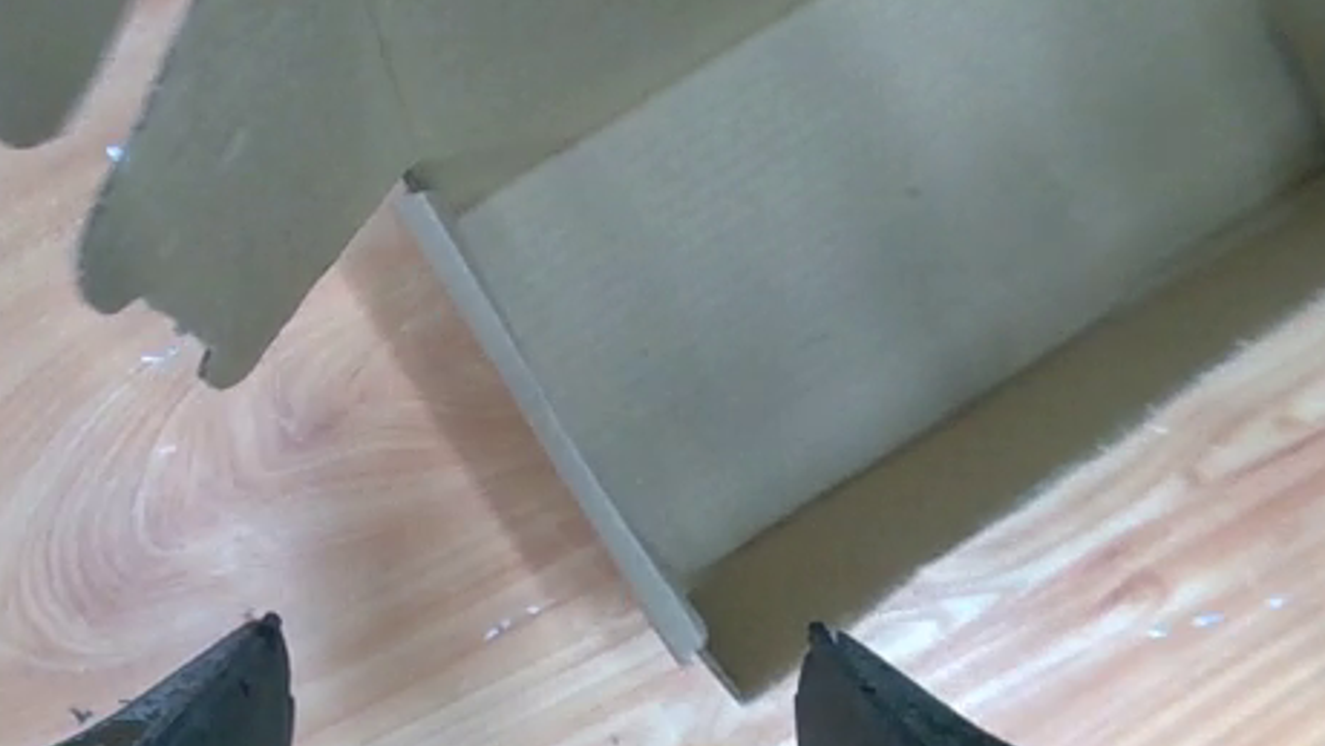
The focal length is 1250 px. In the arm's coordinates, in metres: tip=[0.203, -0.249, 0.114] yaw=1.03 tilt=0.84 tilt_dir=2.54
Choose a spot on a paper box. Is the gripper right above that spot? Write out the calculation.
Paper box: pixel (894, 113)
Going straight down, the gripper lands at: (504, 561)
Gap right in the image ≈ 0.078 m
Gap up in the image ≈ 0.093 m
Image right, in the arm's axes = (cos(yaw), sin(yaw)) = (cos(1.03), sin(1.03)) = (0.515, 0.857)
Image up, in the arm's axes = (-sin(yaw), cos(yaw)) = (-0.857, 0.515)
Move = gap right · image right + gap up · image up = 0.078 · (0.515, 0.857) + 0.093 · (-0.857, 0.515) = (-0.040, 0.115) m
Goal = tip + move = (0.203, -0.249) + (-0.040, 0.115) = (0.163, -0.134) m
Distance to move = √((-0.040)² + 0.115²) = 0.122 m
Lined up (within 0.02 m)? 0.122 ≥ 0.02, so no
